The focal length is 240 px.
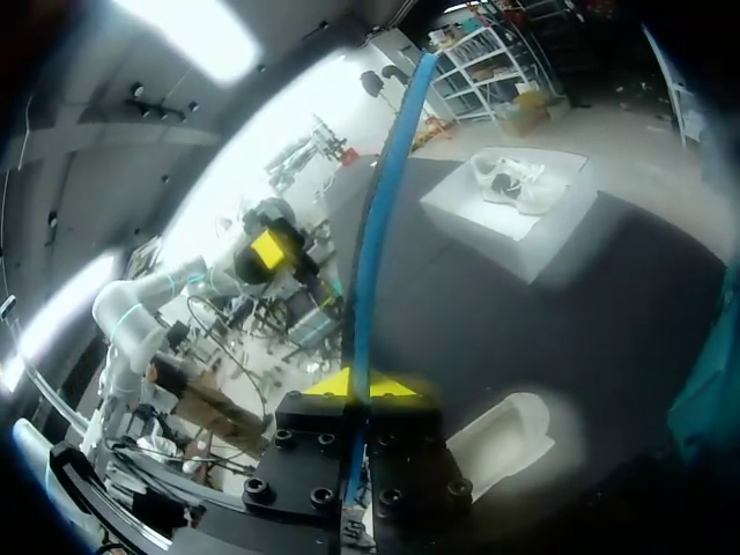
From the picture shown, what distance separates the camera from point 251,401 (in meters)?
2.285

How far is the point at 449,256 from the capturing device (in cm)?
56.5

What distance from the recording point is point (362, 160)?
110.55 inches

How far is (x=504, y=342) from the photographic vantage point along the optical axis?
13.06 inches

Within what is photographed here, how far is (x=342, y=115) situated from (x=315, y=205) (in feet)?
5.881

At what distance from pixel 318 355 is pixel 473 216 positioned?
1.815 meters

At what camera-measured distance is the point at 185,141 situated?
2.632m

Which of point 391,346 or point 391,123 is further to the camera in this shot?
point 391,123

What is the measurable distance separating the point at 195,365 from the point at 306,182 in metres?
4.086

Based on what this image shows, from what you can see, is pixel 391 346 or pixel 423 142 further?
pixel 423 142

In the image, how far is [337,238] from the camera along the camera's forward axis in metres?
1.260

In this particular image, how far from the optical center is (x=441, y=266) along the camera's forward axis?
56.2 centimetres

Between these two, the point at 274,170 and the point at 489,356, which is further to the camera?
the point at 274,170

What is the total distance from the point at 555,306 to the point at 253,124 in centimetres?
483.6

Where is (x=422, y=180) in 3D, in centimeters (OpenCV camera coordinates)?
(26.6, -43.9, 99.7)

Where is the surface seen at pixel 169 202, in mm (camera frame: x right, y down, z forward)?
(-3845, -1540, 3561)

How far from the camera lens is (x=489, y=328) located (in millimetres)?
368
